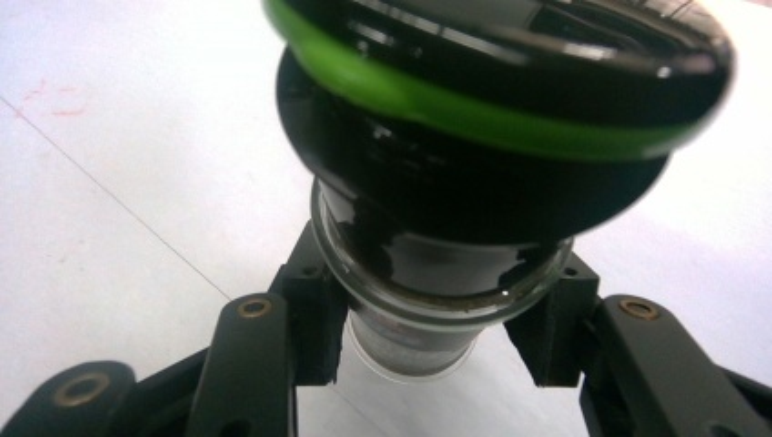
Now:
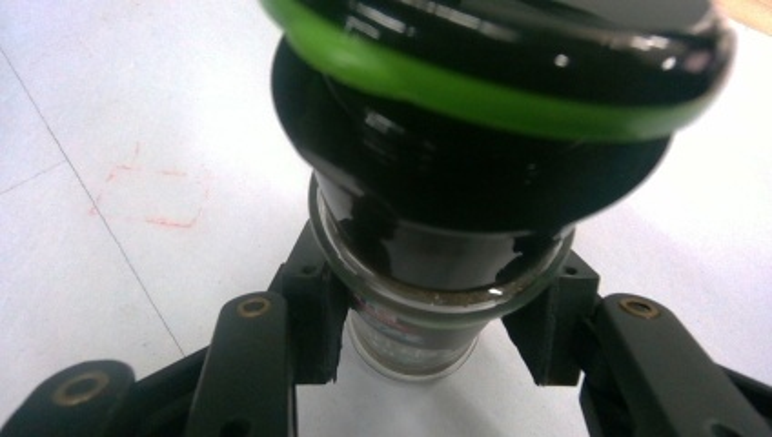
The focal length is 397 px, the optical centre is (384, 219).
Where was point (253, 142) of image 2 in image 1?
[120, 68]
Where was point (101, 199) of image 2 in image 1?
[22, 110]
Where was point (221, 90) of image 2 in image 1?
[97, 44]
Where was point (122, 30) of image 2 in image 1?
[25, 20]
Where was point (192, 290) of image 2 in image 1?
[84, 141]
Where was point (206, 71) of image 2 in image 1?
[87, 36]
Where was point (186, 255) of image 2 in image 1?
[79, 126]
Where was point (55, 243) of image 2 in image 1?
out of view
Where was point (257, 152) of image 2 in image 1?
[122, 72]
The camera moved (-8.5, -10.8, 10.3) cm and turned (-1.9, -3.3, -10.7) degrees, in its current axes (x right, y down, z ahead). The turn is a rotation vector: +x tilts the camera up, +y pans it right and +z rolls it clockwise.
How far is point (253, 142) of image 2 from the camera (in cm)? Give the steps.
Same point in image 1: (120, 68)
Lens distortion: small
Without the rotation = (120, 68) rotated by (1.9, 3.3, 10.7) degrees = (181, 14)
Disparity in y = 14 - 142 = -128 px
Pixels from centre = 14 - 219 = -205 px
Depth = (focal length · move down - pixels from centre · move ahead) / disparity = (397 · (-10.8) - (-205) · 10.3) / (-128) = (-4287.6 - (-2111.5)) / (-128) = -2176.1 / (-128) = 17.0 cm
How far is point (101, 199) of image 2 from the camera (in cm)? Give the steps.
Same point in image 1: (22, 110)
Lens distortion: small
Without the rotation = (22, 110) rotated by (1.9, 3.3, 10.7) degrees = (84, 40)
Disparity in y = 40 - 199 = -159 px
Pixels from centre = 40 - 219 = -179 px
Depth = (focal length · move down - pixels from centre · move ahead) / disparity = (397 · (-10.8) - (-179) · 10.3) / (-159) = (-4287.6 - (-1843.7)) / (-159) = -2443.9 / (-159) = 15.4 cm
